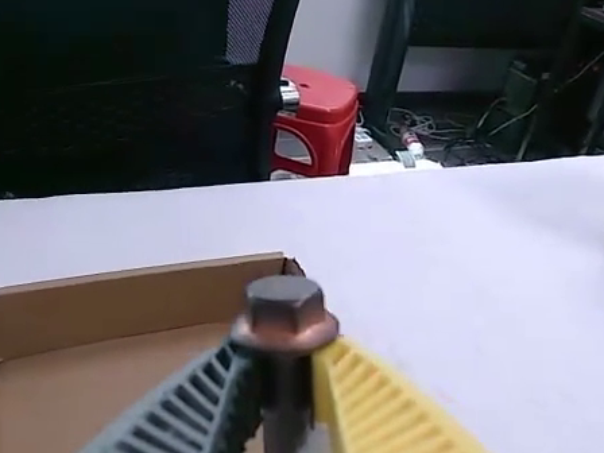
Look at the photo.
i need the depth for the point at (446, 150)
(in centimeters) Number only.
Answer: 189.2
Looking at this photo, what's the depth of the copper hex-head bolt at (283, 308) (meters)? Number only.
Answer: 0.115
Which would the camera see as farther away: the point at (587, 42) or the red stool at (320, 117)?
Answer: point at (587, 42)
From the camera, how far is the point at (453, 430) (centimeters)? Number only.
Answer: 9.6
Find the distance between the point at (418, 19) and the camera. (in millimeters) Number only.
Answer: 1809
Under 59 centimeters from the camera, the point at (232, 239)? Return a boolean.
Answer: True
